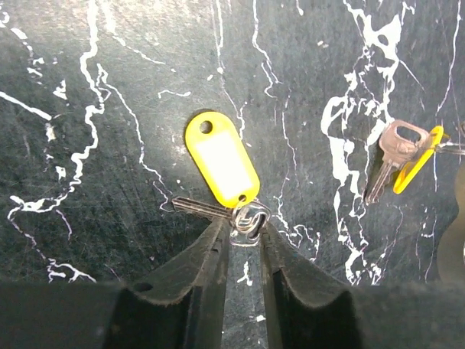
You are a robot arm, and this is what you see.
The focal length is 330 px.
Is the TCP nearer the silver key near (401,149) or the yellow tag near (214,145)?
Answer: yellow tag
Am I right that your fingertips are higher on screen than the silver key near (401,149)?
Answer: no
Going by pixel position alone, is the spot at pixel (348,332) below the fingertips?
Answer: yes
